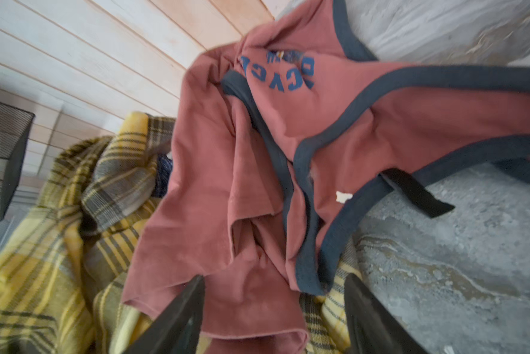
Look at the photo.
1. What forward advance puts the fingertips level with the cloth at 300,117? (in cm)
15.9 cm.
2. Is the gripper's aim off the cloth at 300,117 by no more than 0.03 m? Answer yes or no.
No.
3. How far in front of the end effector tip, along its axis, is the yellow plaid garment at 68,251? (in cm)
6.3 cm.
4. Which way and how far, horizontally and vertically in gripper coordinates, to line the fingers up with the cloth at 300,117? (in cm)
3.2 cm right, then 3.6 cm up.
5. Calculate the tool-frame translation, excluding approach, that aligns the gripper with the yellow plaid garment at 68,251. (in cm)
16.9 cm left, then 4.6 cm down.
